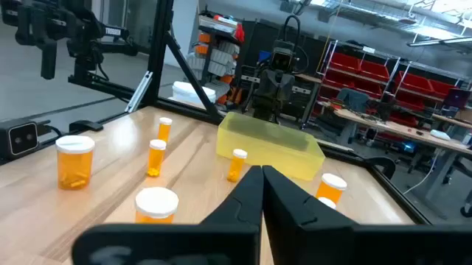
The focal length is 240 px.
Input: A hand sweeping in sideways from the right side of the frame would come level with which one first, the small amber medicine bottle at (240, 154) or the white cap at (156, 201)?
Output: the small amber medicine bottle
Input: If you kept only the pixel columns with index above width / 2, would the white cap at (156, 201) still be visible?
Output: no
